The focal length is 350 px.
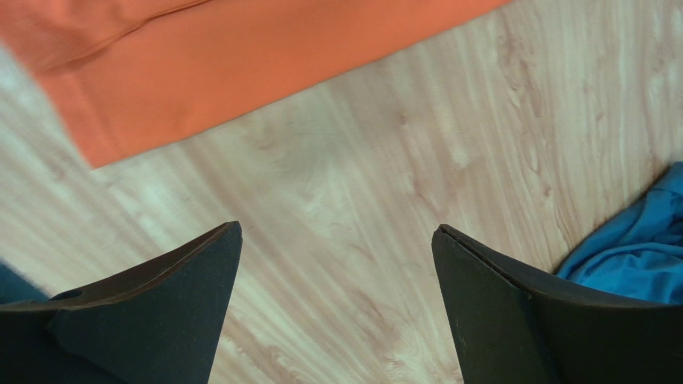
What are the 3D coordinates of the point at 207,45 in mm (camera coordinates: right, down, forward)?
(-75, -84, 198)

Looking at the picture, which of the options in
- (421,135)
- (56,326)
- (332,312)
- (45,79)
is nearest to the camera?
(56,326)

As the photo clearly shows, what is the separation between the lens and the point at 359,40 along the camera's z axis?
22.3 centimetres

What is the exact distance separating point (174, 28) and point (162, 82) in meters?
0.031

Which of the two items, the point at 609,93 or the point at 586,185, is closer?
the point at 609,93

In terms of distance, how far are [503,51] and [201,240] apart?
0.262 meters

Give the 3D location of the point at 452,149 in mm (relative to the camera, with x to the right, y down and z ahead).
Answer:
(94, -34, 280)

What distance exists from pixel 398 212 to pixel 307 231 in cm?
7.7

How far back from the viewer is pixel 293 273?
27.0 cm

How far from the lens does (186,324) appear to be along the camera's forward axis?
0.319ft

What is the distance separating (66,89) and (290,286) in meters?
0.192

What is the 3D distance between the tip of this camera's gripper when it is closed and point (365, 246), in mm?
139

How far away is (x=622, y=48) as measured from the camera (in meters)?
0.304

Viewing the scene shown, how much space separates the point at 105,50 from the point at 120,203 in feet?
0.291

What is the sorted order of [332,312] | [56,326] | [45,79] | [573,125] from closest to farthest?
[56,326]
[45,79]
[332,312]
[573,125]

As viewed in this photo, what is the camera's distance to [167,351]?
0.087 metres

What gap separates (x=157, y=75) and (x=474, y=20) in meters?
0.217

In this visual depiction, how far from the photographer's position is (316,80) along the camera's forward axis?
0.224 meters

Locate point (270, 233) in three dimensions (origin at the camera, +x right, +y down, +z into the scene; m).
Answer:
(-0.049, 0.031, 0.252)

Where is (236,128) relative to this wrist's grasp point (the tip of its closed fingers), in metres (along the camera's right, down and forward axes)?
(-0.064, -0.057, 0.070)

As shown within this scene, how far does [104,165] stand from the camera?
7.78 inches

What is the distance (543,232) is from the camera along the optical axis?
35.2 cm

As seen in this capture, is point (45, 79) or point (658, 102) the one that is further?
point (658, 102)

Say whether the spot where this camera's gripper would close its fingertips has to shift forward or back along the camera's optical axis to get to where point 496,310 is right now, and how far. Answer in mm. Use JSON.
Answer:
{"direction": "back", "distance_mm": 60}

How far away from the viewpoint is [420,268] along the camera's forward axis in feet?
1.024

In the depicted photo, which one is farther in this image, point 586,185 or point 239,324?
point 586,185

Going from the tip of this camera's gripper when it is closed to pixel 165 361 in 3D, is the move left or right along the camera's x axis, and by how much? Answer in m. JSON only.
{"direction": "left", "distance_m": 0.043}
